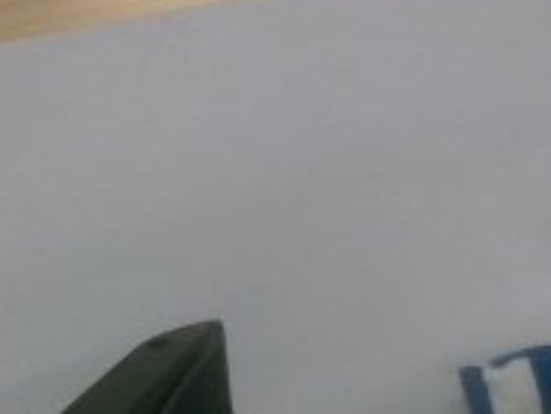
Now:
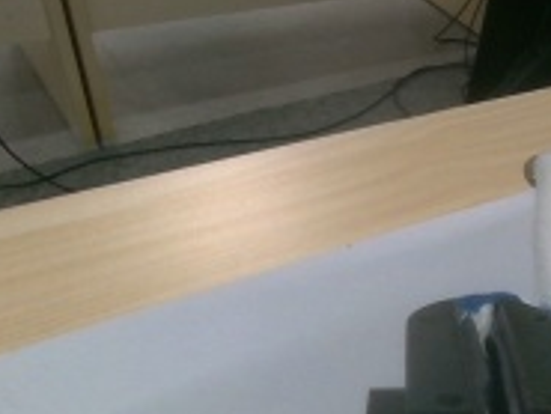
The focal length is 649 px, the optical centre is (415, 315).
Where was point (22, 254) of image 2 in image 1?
out of view
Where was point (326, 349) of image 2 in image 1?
[331, 69]
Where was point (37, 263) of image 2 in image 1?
out of view
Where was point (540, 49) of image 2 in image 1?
out of view
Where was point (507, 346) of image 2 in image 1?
on the gripper
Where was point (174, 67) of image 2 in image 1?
out of view
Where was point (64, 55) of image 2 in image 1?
out of view
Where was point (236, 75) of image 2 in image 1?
out of view
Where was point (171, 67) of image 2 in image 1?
out of view
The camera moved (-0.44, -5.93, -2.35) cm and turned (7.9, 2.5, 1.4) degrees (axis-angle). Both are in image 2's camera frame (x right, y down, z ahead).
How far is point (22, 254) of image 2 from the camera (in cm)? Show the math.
Match in image 1: out of view, so can't triangulate
Depth by eye ≈ 26.7 cm
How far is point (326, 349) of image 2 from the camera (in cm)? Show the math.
Match in image 1: (331, 69)
Lens distortion: small
With the camera's turn undone = (331, 69) rotated by (-7.9, -2.5, -1.4) degrees = (301, 168)
Shift in y = 168 - 349 = -181 px
Pixels from centre = 168 - 315 = -147 px
Depth = (focal length · move down - pixels from centre · move ahead) / shift = (649 · (-5.93) - (-147) · (-2.35)) / (-181) = (-3848.57 - 345.45) / (-181) = -4194.02 / (-181) = 23.2 cm
